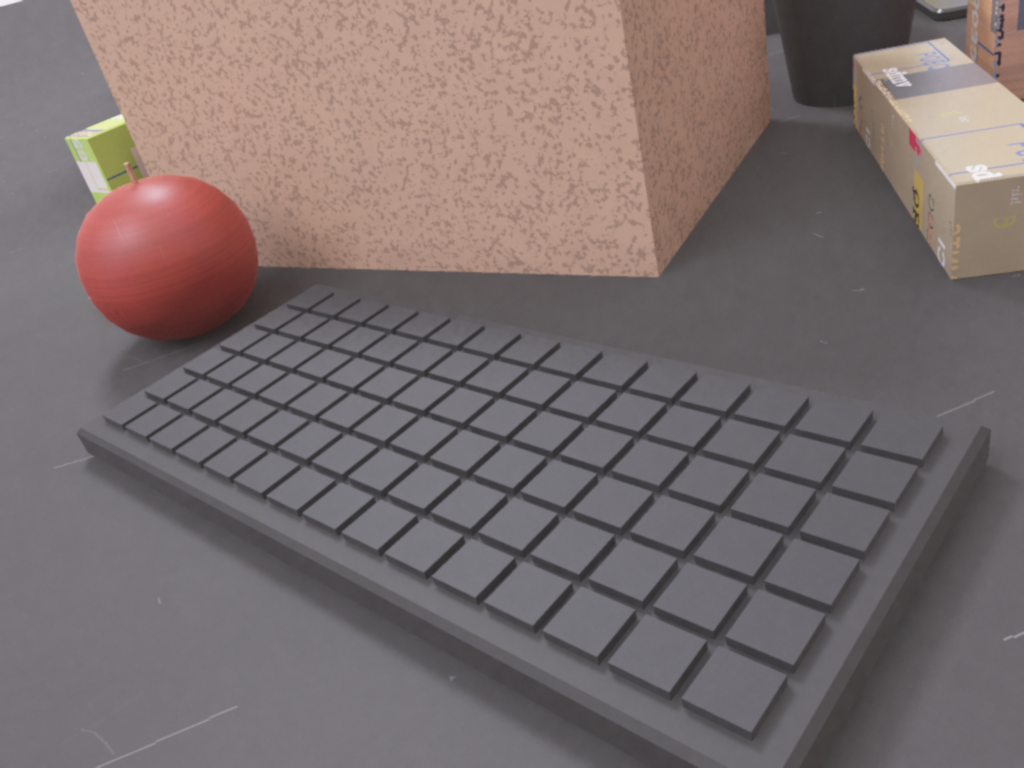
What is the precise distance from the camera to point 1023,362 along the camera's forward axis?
0.930ft

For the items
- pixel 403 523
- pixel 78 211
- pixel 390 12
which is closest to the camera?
pixel 403 523

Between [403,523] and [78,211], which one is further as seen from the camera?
[78,211]

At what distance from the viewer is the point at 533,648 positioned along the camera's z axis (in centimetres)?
21.0

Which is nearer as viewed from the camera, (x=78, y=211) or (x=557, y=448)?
(x=557, y=448)

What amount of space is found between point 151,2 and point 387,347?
22.9 cm

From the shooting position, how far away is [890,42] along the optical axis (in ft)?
1.631

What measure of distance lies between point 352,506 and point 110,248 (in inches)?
8.09

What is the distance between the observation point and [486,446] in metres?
0.279

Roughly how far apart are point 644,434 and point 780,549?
63 millimetres

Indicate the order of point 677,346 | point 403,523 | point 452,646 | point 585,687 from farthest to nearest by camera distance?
1. point 677,346
2. point 403,523
3. point 452,646
4. point 585,687

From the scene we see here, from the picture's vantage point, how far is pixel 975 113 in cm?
36.4

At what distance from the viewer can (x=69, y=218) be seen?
684 millimetres

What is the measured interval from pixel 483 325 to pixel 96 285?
187 millimetres

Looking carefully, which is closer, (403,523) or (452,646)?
(452,646)

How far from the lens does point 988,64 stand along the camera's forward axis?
0.468 metres

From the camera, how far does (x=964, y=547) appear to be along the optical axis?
0.226 metres

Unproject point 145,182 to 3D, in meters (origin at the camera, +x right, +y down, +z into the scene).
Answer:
(-0.171, -0.094, 0.412)

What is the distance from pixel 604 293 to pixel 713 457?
0.482 feet

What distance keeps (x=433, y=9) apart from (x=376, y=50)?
0.037m

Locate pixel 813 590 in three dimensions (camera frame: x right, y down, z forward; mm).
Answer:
(69, 47, 203)

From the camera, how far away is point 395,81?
39.4 centimetres

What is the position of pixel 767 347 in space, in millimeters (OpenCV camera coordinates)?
(93, -13, 323)
